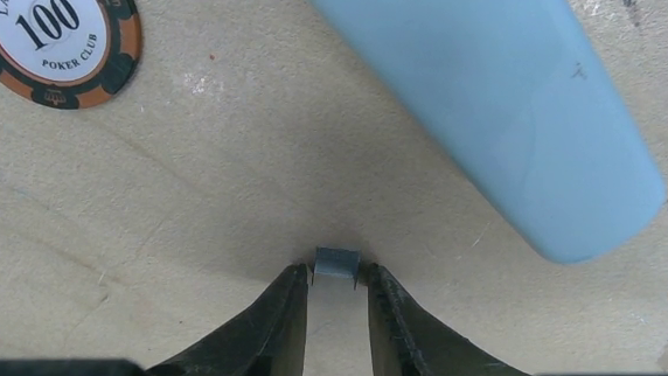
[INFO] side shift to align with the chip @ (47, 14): 63 mm to the left
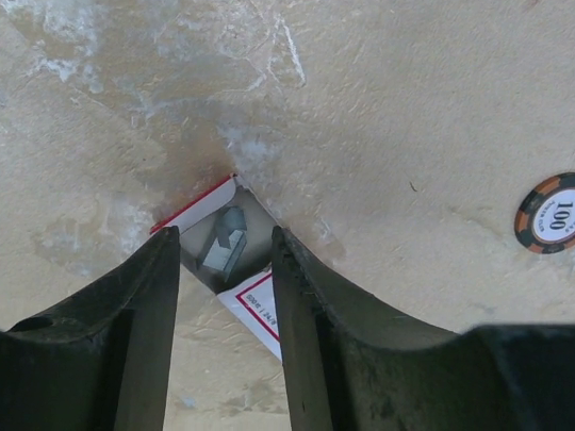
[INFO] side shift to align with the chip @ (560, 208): 147 mm to the right
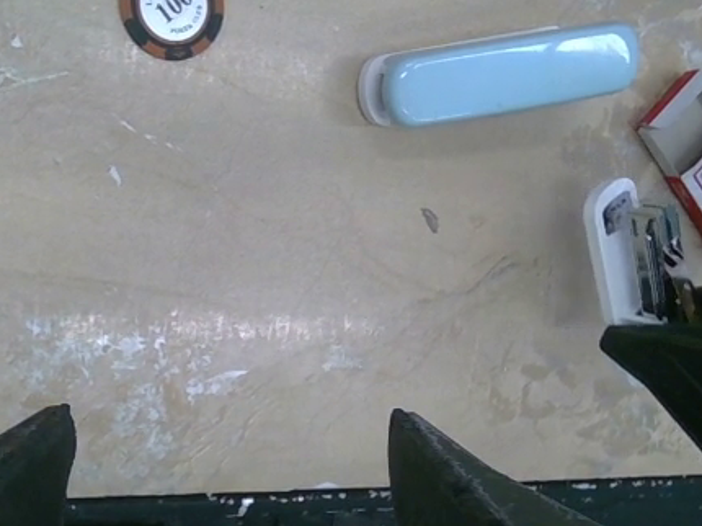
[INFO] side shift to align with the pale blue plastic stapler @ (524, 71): 108 mm to the right
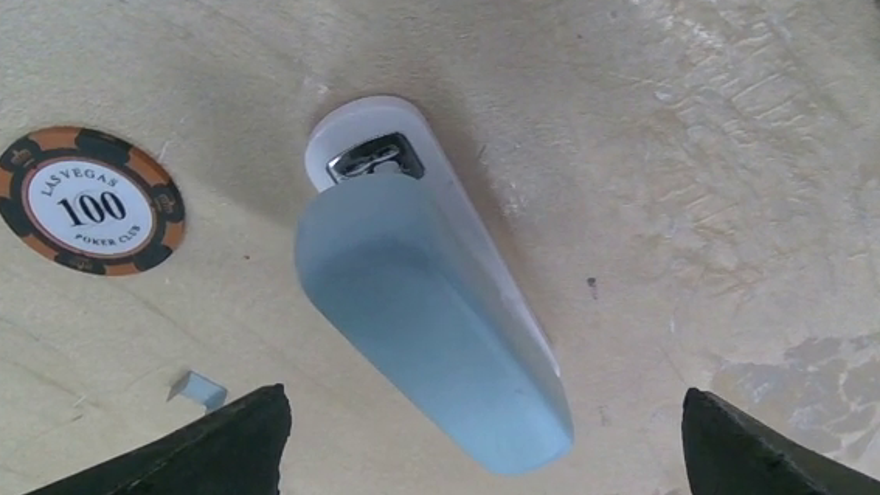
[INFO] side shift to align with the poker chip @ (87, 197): 93 mm to the left
